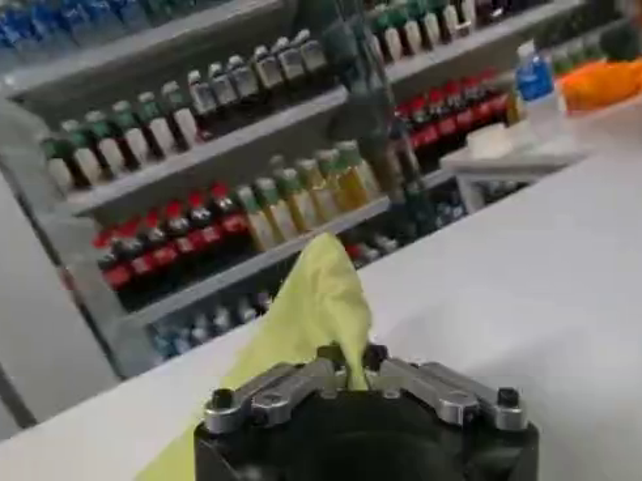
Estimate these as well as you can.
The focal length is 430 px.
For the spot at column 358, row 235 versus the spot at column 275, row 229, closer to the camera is the spot at column 275, row 229.
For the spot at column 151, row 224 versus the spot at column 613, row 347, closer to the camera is the spot at column 613, row 347.
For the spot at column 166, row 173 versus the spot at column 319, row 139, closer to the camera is the spot at column 166, row 173.
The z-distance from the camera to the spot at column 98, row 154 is 1.2 m.
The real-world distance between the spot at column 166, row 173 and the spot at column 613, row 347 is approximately 1.2 m.
